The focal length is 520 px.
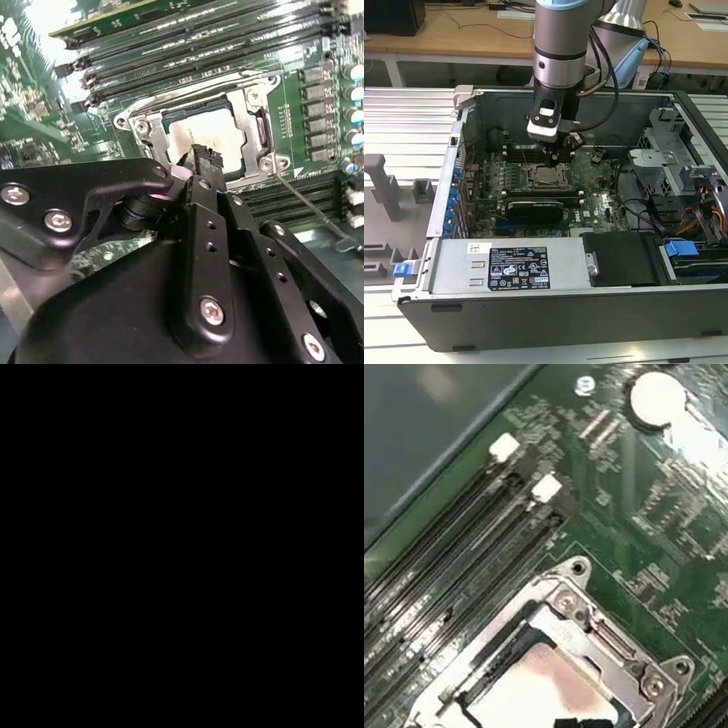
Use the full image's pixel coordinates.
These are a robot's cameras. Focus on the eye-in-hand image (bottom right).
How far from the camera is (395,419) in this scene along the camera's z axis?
5.20 inches

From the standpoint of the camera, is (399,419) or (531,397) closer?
(399,419)

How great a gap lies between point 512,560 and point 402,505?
0.046 meters

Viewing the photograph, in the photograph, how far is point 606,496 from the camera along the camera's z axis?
7.88 inches

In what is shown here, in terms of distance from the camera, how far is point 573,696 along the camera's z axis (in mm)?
194

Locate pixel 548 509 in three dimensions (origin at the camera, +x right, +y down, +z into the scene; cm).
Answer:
(0.1, -1.4, 19.5)

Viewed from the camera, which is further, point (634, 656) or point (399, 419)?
point (634, 656)

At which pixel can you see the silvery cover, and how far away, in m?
[585, 618], 0.198 m

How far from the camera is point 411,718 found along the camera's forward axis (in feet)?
0.652

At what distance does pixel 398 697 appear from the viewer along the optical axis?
0.200 metres

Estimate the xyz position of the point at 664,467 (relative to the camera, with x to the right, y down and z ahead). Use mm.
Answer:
(46, -30, 201)

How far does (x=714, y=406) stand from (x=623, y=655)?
0.333 feet

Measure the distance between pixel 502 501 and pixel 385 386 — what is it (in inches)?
3.42

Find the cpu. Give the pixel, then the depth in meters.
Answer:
(526, 699), 0.193 meters

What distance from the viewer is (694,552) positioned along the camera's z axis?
0.661ft

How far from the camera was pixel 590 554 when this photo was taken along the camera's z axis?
0.658 ft

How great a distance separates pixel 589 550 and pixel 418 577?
2.58 inches

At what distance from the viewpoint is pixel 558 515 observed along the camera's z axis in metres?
0.197

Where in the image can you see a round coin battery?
(656, 397)
